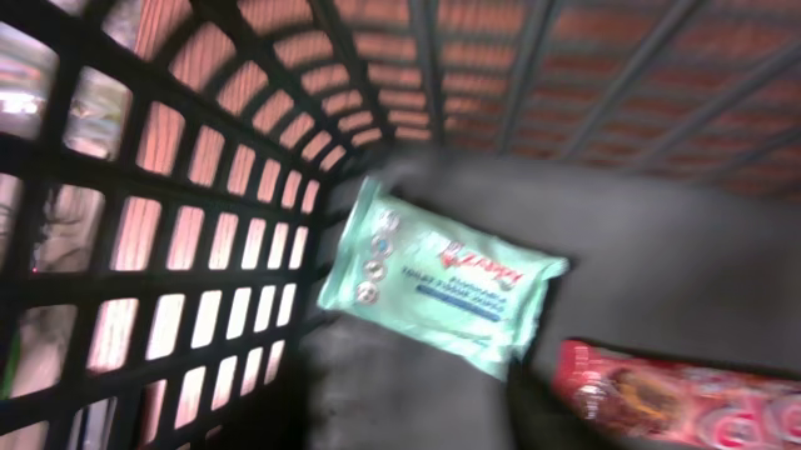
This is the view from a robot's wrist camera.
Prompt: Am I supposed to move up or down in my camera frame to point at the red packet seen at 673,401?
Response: Down.

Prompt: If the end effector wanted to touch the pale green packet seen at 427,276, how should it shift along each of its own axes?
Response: Right: 0.6 inches; down: 2.4 inches; forward: 5.1 inches.

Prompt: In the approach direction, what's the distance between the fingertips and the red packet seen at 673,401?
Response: 3.3 inches.

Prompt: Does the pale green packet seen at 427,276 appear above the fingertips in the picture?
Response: Yes.

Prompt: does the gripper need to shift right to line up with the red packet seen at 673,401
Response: Yes.

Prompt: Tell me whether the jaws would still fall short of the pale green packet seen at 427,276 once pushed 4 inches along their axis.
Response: Yes.

